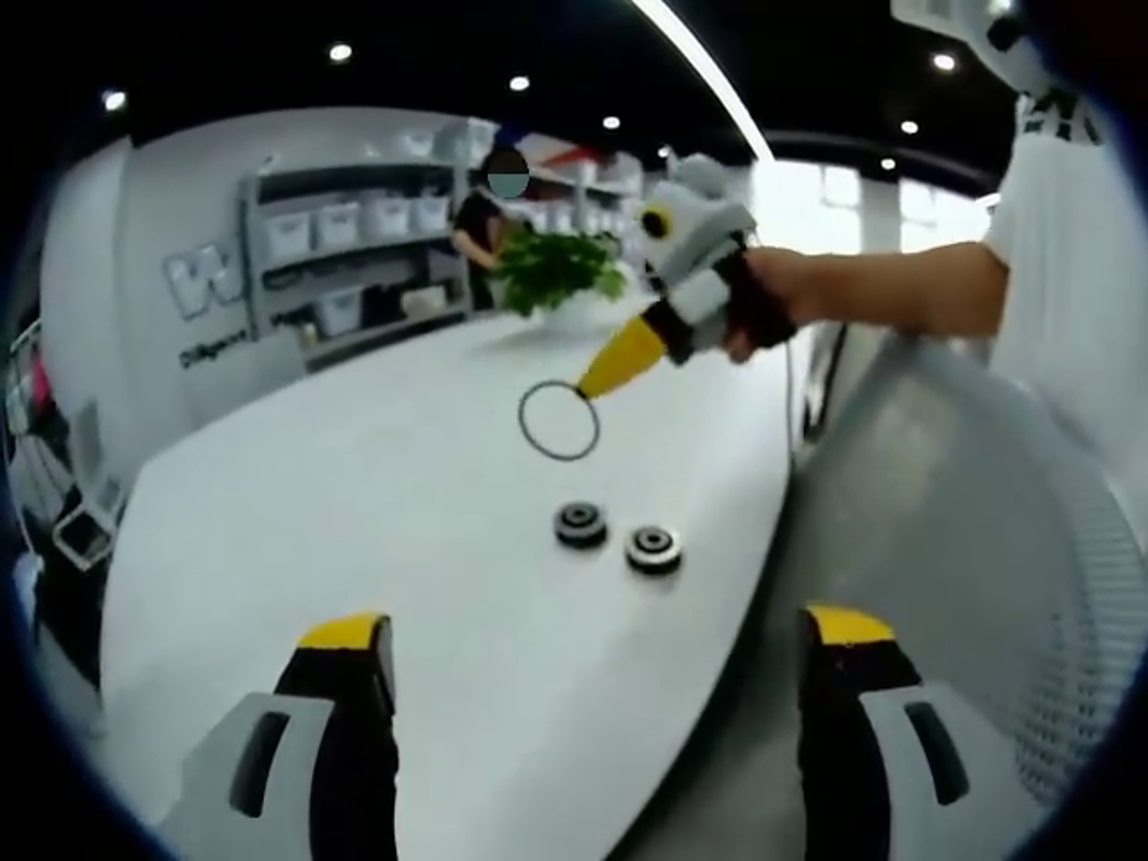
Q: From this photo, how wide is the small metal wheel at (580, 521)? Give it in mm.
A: 40 millimeters
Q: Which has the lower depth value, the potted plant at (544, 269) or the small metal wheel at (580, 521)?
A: The small metal wheel
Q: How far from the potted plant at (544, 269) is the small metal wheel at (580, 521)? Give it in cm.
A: 72.4 centimeters
